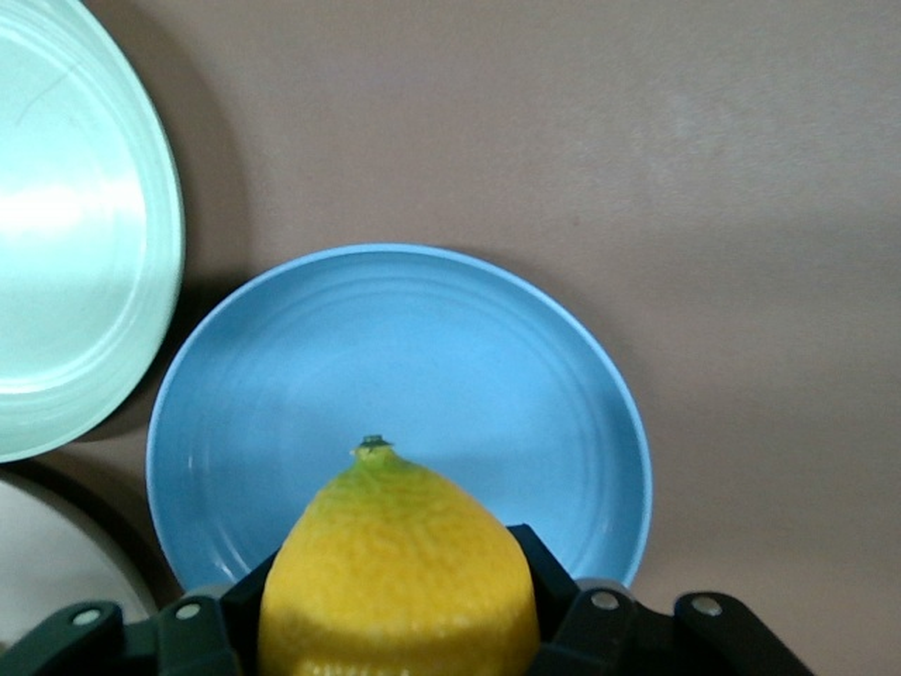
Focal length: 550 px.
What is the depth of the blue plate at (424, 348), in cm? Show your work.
Actual size: about 18.2 cm
Edge pixels: (152, 417), (637, 412)
Size in the image = sqrt((637 - 152)^2 + (417 - 412)^2) = 485 px
Distance from the camera = focal length * actual size / size in the image = 550 * 18.2 / 485 = 20.6 cm
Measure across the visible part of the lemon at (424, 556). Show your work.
Actual size: about 5.1 cm
Edge pixels: (276, 556), (523, 556)
Size in the image = 523 - 276 = 247 px
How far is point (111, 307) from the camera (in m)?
0.220
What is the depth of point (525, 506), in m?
0.230
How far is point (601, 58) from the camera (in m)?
0.201
